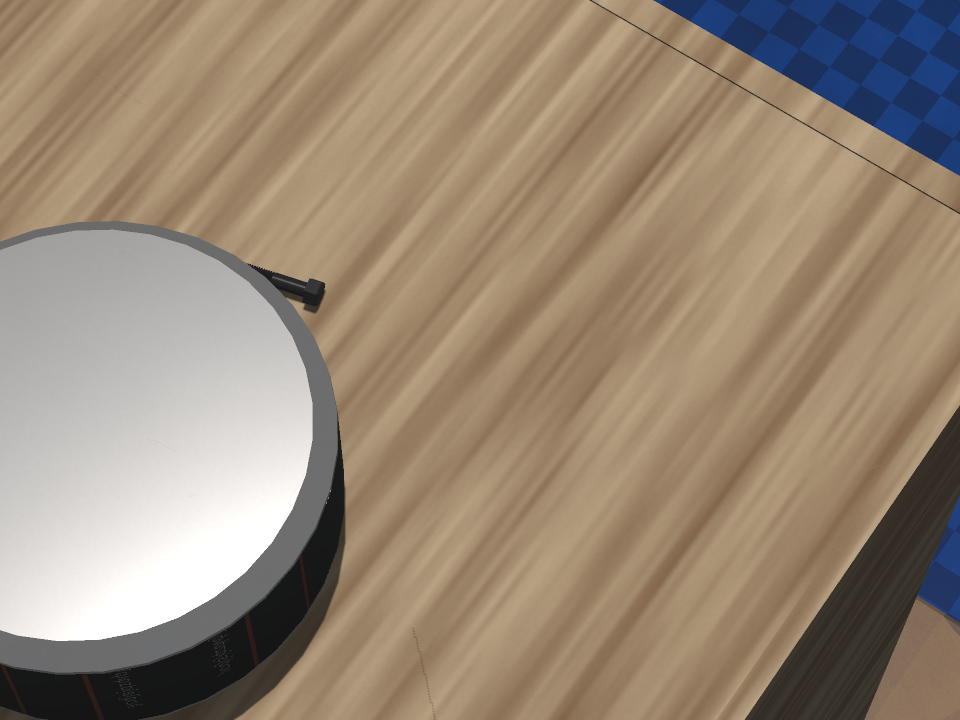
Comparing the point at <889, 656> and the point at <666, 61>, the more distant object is the point at <889, 656>.
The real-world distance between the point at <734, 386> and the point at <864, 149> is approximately 5.8 cm.
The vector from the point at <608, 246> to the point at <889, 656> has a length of 23.4 cm.
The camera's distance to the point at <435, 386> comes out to 48.1 cm.
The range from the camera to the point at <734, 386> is 48.1 cm.
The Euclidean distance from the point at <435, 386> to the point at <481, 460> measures 1.7 cm.
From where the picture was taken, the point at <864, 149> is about 50.3 cm away.
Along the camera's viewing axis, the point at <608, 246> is 49.4 cm out.
